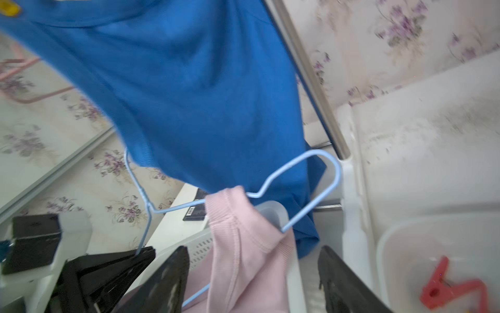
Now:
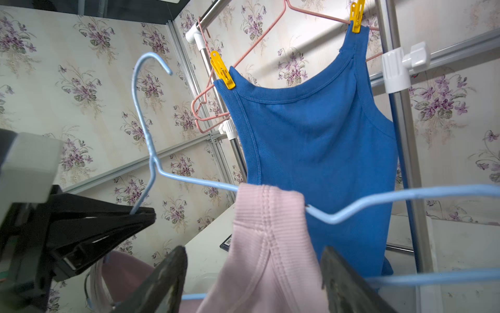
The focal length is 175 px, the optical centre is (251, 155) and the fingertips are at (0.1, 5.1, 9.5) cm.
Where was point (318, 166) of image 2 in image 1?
[212, 90]
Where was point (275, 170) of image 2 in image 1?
[152, 110]
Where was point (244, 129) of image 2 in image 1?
[75, 70]
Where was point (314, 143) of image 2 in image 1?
[194, 63]
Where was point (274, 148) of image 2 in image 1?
[139, 85]
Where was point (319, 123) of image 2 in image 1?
[185, 34]
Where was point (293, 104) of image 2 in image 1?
[139, 17]
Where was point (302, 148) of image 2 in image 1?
[183, 74]
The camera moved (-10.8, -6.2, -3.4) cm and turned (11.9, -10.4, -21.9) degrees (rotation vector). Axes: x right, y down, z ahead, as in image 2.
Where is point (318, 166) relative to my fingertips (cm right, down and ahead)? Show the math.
In image 1: (212, 90)
Lens distortion: small
Corrected for the turn = (212, 90) rotated by (-11.9, 10.4, 21.9) degrees = (263, 125)
Shift in x = 263 - 318 = -55 px
Pixels from centre = 263 - 251 = 12 px
Depth = (focal length · move right - pixels from centre · move ahead) / shift = (175 · (-10.8) - 12 · (-3.4)) / (-55) = (-1890 - (-40.8)) / (-55) = -1849.2 / (-55) = 33.6 cm
Right of the camera ≈ 12.8 cm
Down from the camera ≈ 1.9 cm
From the fingertips = (right, down, depth) - fingertips = (12.8, 1.9, 33.6) - (0.1, 5.1, 9.5) = (12.7, -3.2, 24.1) cm
If I closed now, would that point be between the fingertips? no
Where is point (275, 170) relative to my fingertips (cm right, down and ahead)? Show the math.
In image 1: (152, 110)
Lens distortion: small
Corrected for the turn = (152, 110) rotated by (-11.9, 10.4, 21.9) degrees = (207, 124)
Shift in x = 207 - 275 = -68 px
Pixels from centre = 207 - 251 = -44 px
Depth = (focal length · move right - pixels from centre · move ahead) / shift = (175 · (-10.8) - (-44) · (-3.4)) / (-68) = (-1890 - 149.6) / (-68) = -2039.6 / (-68) = 30.0 cm
Right of the camera ≈ 4.1 cm
Down from the camera ≈ 2.4 cm
From the fingertips = (right, down, depth) - fingertips = (4.1, 2.4, 30.0) - (0.1, 5.1, 9.5) = (4.0, -2.7, 20.5) cm
If I closed now, would that point be between the fingertips? no
